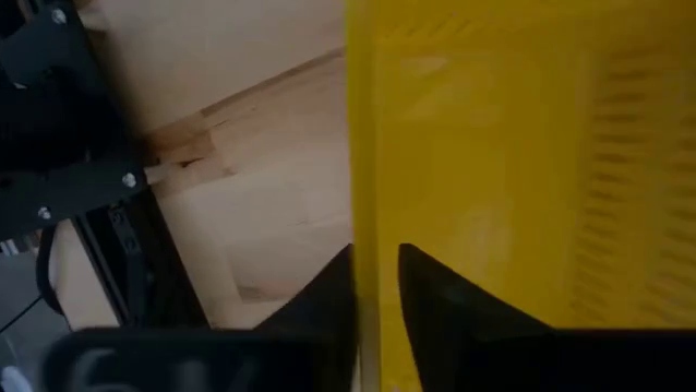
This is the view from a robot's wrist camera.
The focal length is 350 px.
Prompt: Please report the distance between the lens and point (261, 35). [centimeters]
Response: 19.8 centimeters

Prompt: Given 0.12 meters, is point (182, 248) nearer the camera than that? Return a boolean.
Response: false

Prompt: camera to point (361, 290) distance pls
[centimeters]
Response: 8.1 centimeters

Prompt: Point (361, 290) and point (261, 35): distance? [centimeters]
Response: 17.0 centimeters

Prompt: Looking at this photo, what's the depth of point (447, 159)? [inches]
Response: 7.0 inches

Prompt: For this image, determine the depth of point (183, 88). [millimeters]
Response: 222 millimeters

